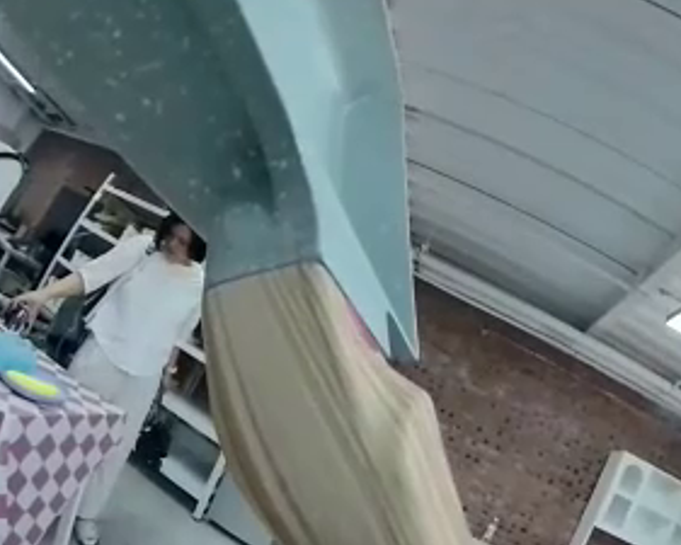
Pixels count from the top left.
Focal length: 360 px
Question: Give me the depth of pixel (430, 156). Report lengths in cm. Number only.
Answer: 256.2

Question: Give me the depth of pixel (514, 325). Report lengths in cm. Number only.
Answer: 266.1

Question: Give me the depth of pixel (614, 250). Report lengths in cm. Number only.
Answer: 198.9

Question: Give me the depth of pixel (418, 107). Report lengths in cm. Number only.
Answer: 227.2

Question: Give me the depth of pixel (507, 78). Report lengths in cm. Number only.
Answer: 171.1

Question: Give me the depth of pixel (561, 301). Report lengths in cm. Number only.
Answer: 268.6

